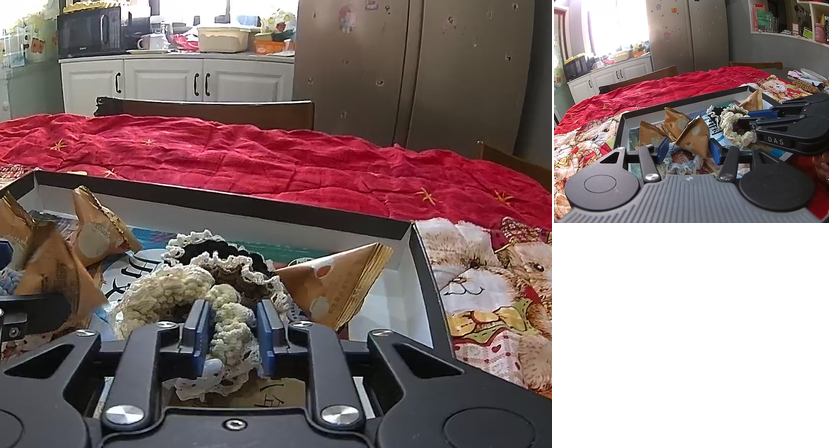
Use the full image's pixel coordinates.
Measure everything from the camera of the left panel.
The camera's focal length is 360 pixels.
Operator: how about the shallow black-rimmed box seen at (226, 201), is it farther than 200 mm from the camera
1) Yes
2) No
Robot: 1
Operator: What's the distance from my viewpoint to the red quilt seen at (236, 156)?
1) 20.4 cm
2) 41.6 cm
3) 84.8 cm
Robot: 2
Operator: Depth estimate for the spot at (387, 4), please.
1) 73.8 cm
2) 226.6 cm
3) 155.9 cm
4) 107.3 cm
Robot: 4
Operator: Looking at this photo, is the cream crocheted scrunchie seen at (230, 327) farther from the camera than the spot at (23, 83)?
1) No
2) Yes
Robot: 1
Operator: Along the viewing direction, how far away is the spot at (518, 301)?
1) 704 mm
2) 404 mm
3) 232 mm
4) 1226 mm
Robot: 3
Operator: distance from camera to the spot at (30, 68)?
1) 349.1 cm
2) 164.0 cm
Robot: 2
